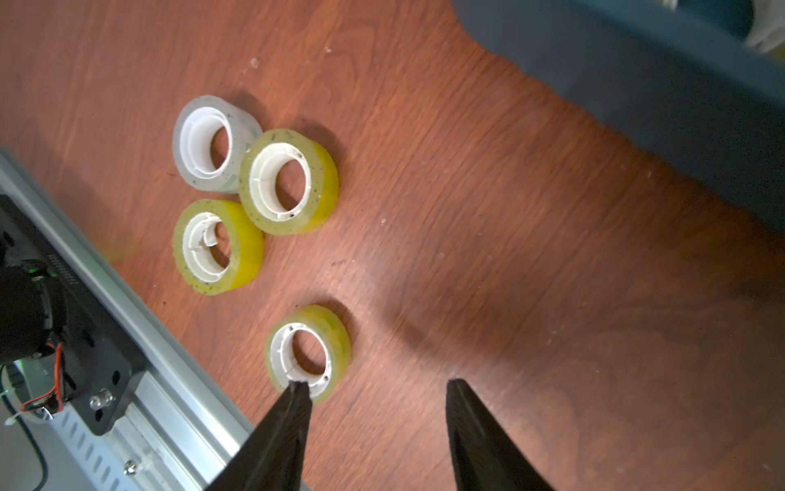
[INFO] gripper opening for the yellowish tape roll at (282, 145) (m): 0.050
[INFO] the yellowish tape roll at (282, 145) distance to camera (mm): 133
